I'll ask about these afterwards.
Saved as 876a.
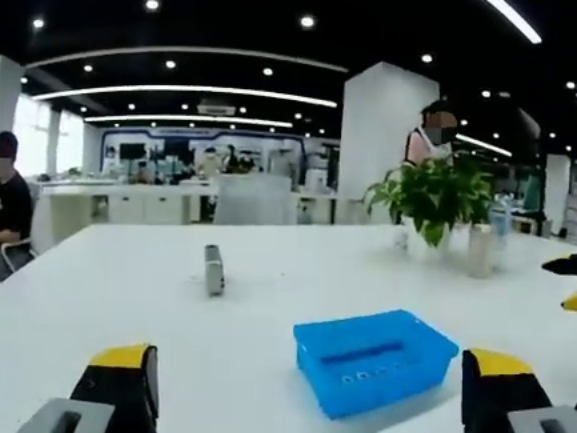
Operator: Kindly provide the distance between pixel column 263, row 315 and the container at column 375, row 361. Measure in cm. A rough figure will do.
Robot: 20 cm
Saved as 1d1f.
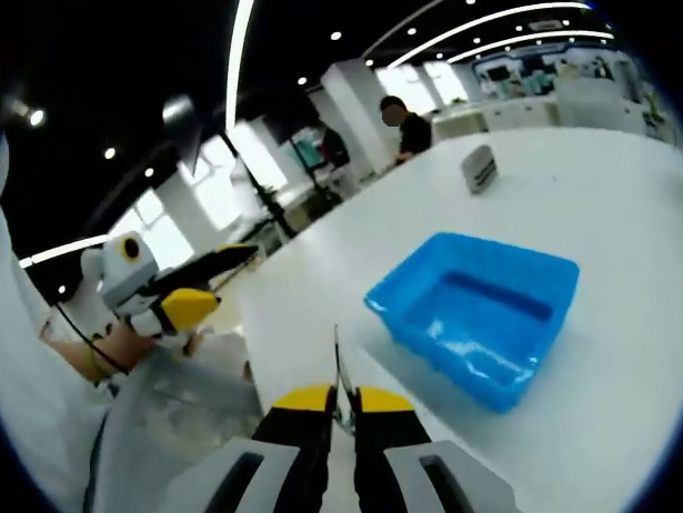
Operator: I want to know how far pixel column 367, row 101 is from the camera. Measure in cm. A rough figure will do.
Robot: 320 cm
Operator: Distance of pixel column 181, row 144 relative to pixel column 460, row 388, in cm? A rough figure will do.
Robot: 116 cm
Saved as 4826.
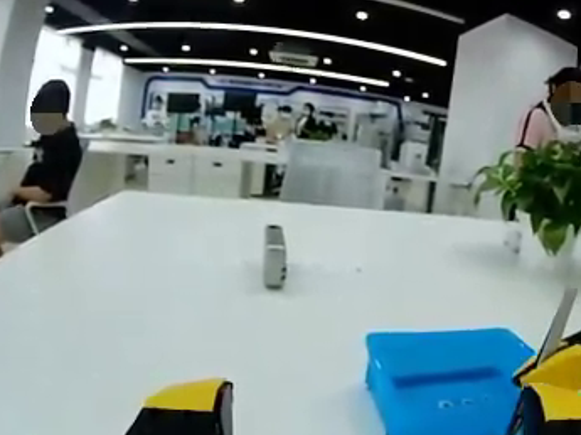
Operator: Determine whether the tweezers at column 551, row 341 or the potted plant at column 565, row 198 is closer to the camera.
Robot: The tweezers
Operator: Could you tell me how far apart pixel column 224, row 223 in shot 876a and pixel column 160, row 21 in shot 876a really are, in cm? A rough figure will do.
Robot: 258 cm
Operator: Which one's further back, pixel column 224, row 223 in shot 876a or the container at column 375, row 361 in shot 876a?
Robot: Pixel column 224, row 223 in shot 876a
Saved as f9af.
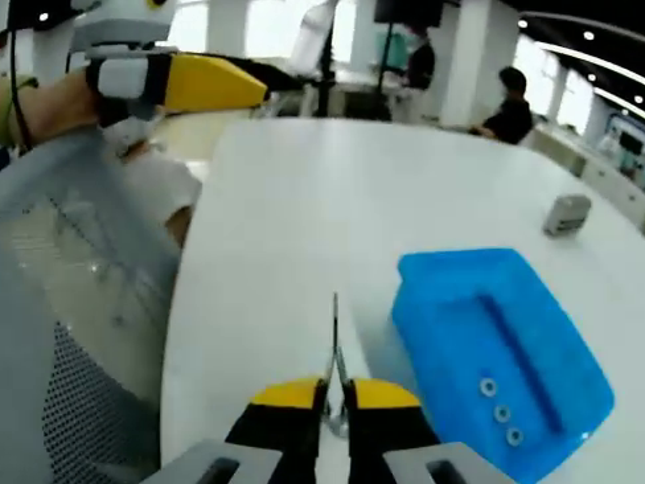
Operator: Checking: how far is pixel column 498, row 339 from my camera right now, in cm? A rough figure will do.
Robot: 19 cm
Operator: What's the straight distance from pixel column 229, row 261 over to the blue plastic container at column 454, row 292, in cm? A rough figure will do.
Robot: 20 cm
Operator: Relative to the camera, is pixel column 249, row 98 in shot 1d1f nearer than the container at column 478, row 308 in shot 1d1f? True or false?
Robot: False
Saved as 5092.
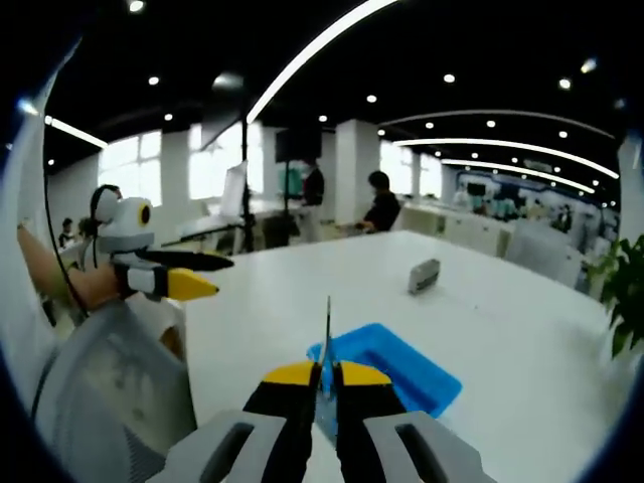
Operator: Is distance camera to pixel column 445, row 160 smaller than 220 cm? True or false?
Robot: False
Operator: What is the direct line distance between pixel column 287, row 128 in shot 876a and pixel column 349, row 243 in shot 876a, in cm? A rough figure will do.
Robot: 430 cm
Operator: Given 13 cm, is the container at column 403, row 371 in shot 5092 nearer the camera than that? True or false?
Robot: False
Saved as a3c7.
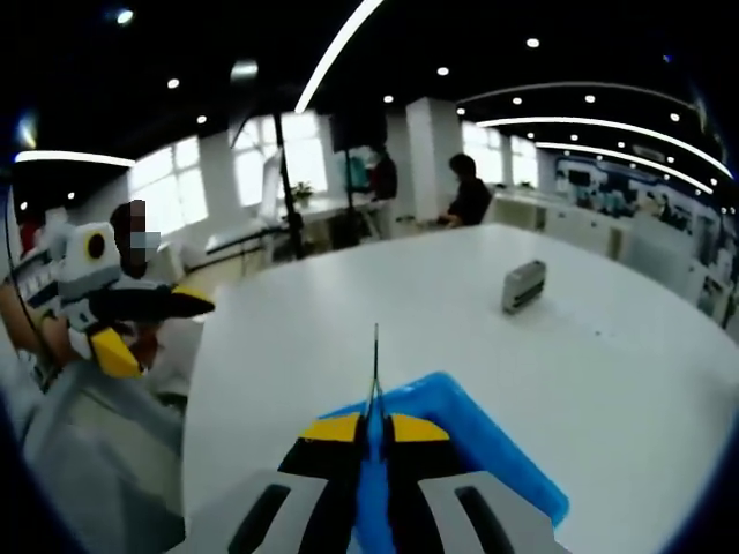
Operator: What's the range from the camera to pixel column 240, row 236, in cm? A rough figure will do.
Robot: 69 cm
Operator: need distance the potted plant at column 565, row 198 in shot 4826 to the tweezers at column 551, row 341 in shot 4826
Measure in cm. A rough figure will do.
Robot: 52 cm
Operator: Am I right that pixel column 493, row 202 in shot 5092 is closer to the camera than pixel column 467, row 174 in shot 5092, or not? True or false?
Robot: True
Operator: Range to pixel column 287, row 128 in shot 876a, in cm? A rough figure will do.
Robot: 491 cm
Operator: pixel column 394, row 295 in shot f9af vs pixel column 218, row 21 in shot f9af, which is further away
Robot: Pixel column 218, row 21 in shot f9af
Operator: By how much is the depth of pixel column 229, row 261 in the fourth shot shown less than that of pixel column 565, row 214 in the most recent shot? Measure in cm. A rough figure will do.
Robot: 150 cm
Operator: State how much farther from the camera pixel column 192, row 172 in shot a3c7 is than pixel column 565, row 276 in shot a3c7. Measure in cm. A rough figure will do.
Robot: 235 cm
